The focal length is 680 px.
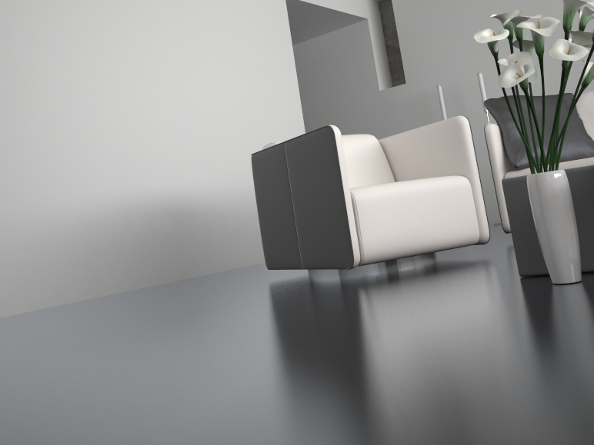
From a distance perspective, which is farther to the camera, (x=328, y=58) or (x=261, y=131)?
(x=328, y=58)

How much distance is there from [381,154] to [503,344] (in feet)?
8.05

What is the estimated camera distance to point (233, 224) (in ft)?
16.4

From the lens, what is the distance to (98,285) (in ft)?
13.3

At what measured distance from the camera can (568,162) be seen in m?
3.55

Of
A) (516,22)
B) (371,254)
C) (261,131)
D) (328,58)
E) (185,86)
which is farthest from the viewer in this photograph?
(328,58)

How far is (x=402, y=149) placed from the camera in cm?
357

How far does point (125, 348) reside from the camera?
1.90 metres

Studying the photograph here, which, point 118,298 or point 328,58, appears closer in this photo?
point 118,298

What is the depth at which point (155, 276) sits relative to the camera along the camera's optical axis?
14.4ft

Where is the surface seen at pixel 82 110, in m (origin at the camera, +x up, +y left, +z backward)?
(0.68, 1.31, -4.06)

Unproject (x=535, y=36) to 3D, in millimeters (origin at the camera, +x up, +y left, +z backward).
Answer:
(509, -656, -1826)

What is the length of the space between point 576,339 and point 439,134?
2150mm

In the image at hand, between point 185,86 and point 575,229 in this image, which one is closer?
point 575,229

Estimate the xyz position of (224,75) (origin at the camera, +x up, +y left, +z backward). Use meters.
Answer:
(1.12, 0.56, -5.09)

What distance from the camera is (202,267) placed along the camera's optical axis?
15.5 ft

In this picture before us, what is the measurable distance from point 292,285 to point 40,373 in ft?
4.89

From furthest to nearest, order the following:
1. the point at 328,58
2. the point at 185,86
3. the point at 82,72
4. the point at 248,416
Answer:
1. the point at 328,58
2. the point at 185,86
3. the point at 82,72
4. the point at 248,416

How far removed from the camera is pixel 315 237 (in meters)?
3.07

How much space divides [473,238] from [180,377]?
2.03m

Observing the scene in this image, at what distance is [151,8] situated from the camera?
4574mm

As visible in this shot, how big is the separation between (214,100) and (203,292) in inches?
81.0

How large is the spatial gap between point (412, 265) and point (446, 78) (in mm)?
3819
